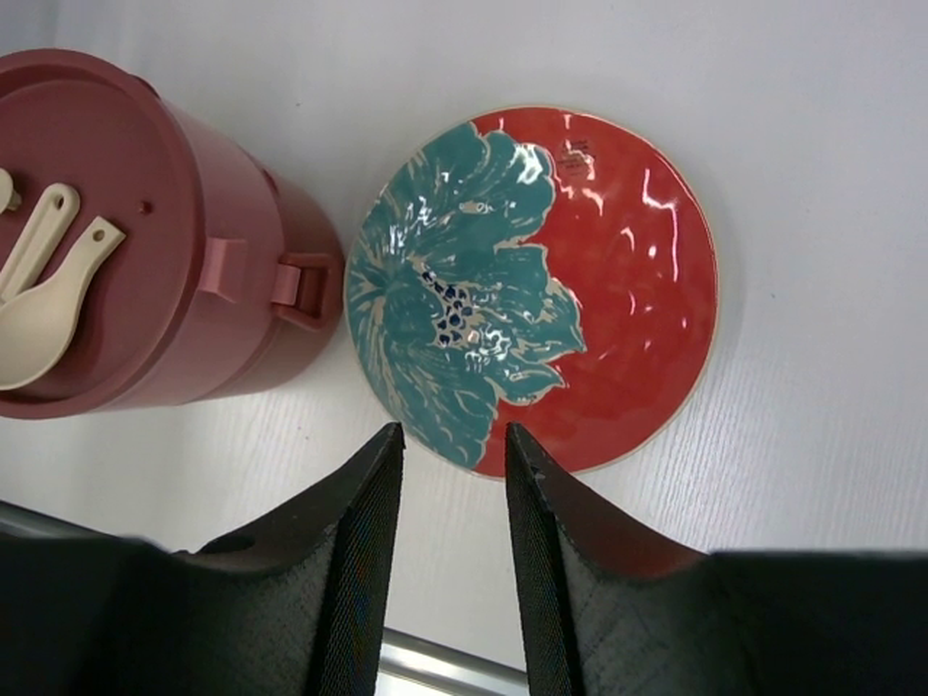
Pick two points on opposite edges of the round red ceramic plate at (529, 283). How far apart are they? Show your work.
True size ≈ 21.0 cm
Edges: (346, 303), (715, 277)
Size in the image = √((715 − 346)² + (303 − 277)²) = 370 px
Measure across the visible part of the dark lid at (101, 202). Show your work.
True size ≈ 13.3 cm
Edges: (101, 60), (101, 405)
Size in the image = 405 − 60 = 345 px
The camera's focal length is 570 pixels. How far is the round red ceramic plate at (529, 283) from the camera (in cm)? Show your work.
Distance from the camera = focal length × true size ÷ size in the image = 570 × 21.0 ÷ 370 = 32.4 cm
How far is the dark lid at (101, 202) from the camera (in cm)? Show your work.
Distance from the camera = focal length × true size ÷ size in the image = 570 × 13.3 ÷ 345 = 22.0 cm
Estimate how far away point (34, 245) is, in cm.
22.4
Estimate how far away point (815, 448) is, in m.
0.318
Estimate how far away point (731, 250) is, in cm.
32.8
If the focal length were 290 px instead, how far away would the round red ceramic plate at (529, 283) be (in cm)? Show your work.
Distance from the camera = focal length × true size ÷ size in the image = 290 × 21.0 ÷ 370 = 16.5 cm
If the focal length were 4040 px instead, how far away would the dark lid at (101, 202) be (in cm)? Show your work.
Distance from the camera = focal length × true size ÷ size in the image = 4040 × 13.3 ÷ 345 = 155.7 cm
